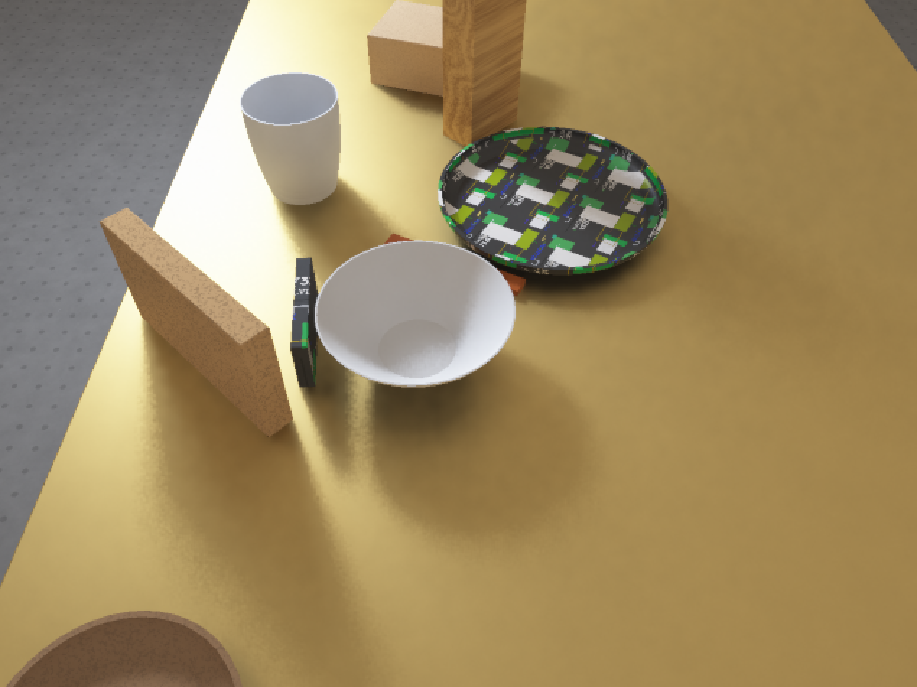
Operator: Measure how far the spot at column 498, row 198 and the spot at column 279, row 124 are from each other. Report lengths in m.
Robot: Around 0.200 metres
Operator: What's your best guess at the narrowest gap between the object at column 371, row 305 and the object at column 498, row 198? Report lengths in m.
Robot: Around 0.043 metres
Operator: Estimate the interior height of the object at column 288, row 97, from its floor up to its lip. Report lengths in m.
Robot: Around 0.083 metres
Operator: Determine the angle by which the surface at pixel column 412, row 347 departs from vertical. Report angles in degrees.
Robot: Around 90 degrees
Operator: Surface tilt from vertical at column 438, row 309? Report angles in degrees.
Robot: Around 48 degrees
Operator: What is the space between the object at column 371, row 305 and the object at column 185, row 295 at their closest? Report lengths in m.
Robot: Around 0.035 metres
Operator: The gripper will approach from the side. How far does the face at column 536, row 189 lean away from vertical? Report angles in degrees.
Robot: Around 90 degrees
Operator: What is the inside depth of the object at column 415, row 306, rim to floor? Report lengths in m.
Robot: Around 0.044 metres
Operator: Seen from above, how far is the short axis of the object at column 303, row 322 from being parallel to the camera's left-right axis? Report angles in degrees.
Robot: Around 6 degrees
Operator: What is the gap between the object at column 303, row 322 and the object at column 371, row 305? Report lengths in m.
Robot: Around 0.006 metres
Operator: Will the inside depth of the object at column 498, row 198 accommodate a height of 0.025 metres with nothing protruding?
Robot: No
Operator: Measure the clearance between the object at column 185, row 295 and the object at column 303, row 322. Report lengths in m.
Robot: Around 0.020 metres
